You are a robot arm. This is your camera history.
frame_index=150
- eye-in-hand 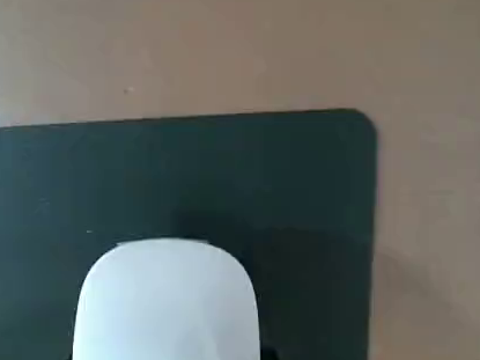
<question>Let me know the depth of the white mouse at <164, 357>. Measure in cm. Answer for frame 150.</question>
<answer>12.5 cm</answer>
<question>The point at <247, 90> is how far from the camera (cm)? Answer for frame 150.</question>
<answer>15.4 cm</answer>
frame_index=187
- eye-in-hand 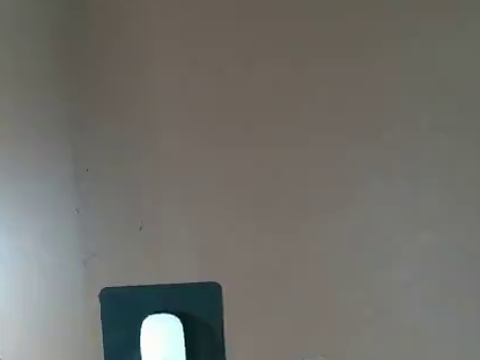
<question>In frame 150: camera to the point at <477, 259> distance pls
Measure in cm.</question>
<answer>16.3 cm</answer>
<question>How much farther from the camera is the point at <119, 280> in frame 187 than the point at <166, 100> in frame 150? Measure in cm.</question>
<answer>42.3 cm</answer>
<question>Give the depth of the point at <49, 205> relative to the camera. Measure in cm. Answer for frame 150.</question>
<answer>16.3 cm</answer>
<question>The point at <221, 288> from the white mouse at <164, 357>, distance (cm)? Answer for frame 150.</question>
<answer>2.6 cm</answer>
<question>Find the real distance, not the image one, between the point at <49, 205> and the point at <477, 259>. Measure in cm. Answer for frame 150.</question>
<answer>15.6 cm</answer>
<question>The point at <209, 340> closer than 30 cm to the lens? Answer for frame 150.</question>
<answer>Yes</answer>
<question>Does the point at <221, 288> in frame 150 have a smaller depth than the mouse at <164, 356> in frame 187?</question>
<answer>Yes</answer>
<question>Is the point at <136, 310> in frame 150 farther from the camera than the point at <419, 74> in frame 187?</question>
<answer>No</answer>
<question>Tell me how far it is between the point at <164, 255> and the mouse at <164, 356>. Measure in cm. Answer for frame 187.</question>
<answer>13.0 cm</answer>
